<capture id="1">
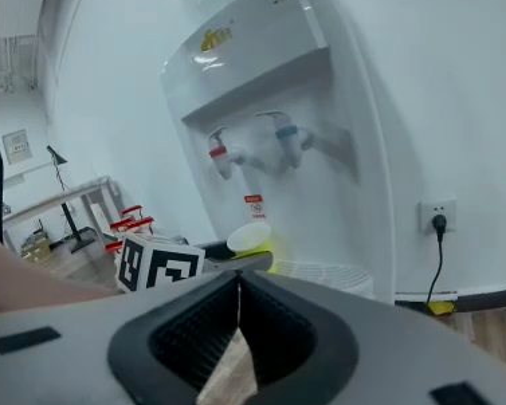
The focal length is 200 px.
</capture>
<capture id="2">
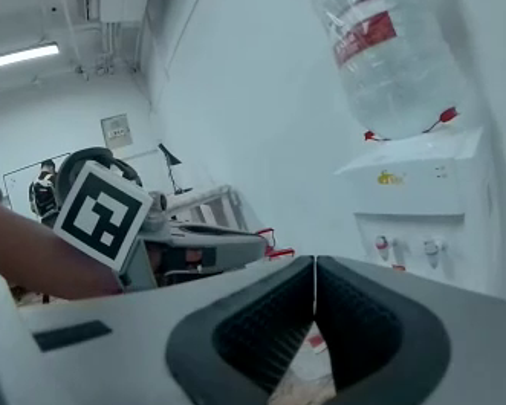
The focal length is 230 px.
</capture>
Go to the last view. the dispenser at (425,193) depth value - 0.315 meters
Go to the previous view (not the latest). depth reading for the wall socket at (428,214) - 0.414 meters
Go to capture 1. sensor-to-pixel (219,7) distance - 0.243 meters
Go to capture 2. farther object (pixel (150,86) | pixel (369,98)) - Pixel (150,86)
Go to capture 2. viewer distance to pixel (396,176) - 0.350 meters
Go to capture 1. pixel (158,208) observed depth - 1.063 meters
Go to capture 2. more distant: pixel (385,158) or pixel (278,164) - Pixel (278,164)
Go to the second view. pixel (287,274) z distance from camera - 0.099 meters
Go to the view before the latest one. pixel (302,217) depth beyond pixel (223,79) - 0.079 meters
